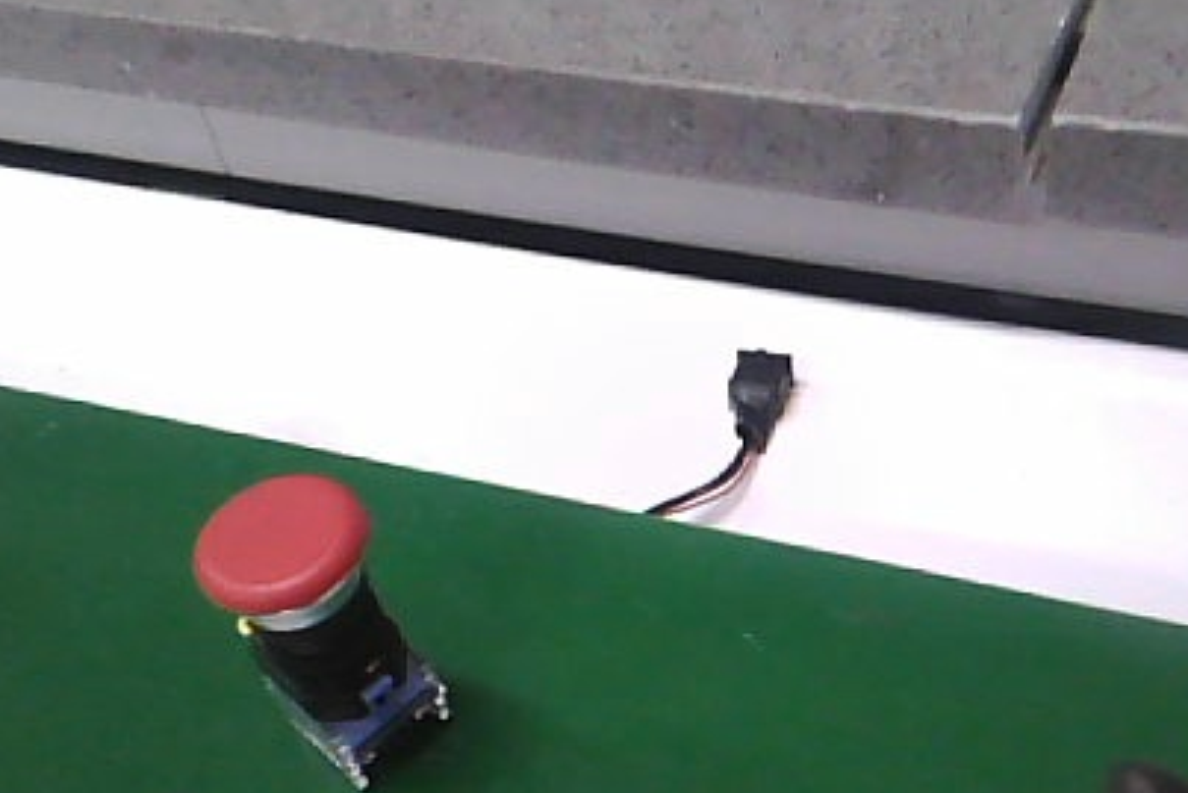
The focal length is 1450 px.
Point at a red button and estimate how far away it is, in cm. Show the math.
Location: (284, 540)
Edge pixels: (207, 595), (354, 497)
Size in the image = √((354 - 207)² + (595 - 497)²) = 177 px
Physical size ≈ 3.5 cm
Depth = focal length × physical size / size in the image = 1450 × 3.5 / 177 = 28.7 cm
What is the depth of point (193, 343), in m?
0.59
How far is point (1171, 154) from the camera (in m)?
0.45
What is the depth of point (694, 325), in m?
0.56
